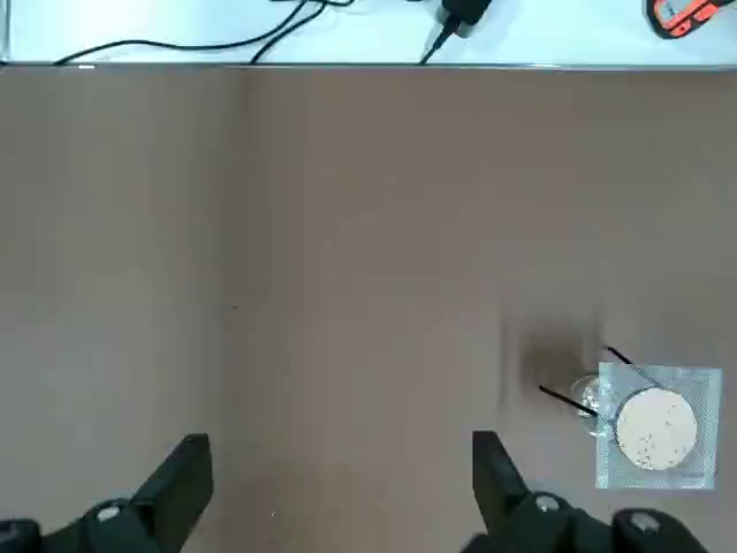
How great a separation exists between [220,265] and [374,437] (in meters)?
0.292

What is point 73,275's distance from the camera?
554 mm

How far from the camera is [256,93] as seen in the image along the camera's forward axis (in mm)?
557

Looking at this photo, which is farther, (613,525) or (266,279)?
(266,279)

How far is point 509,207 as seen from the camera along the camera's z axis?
56.6 cm

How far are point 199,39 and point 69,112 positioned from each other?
0.186m

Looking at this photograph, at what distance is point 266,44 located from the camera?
0.560m

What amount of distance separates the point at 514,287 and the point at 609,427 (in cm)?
19.3

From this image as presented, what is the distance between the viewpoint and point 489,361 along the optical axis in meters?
0.568

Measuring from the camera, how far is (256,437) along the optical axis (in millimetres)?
563

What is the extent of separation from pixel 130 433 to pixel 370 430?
0.303 meters

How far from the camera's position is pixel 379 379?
56.6 centimetres

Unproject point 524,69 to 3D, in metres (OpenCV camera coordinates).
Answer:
(0.197, -0.266, 0.565)

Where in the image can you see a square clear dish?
(656, 430)

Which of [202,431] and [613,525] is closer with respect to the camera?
[613,525]

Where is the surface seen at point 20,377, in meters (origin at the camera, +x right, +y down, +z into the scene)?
(-0.439, 0.124, 0.554)

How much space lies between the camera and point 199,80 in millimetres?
555
